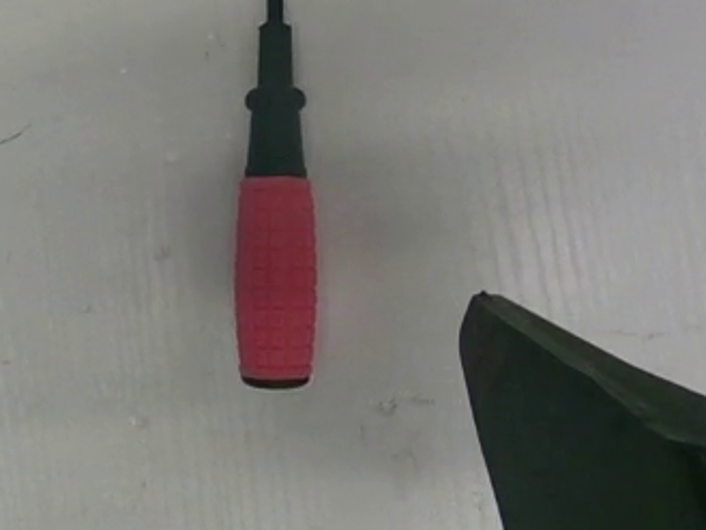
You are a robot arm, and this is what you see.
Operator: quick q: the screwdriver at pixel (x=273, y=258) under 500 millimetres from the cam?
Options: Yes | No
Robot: Yes
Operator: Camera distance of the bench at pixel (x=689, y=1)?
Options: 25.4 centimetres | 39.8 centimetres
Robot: 25.4 centimetres
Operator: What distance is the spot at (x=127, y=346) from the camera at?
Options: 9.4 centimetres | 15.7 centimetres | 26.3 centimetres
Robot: 26.3 centimetres
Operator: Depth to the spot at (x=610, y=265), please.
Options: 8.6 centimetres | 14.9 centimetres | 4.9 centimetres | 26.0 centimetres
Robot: 26.0 centimetres
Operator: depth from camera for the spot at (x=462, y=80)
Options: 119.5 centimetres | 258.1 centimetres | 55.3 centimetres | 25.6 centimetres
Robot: 25.6 centimetres
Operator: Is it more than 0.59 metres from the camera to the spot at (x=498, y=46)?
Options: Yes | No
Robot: No
